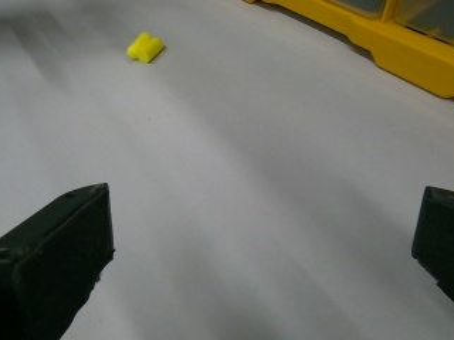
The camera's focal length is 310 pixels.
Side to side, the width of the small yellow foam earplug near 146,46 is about 26 millimeters.
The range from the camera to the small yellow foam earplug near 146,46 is 246 millimeters.
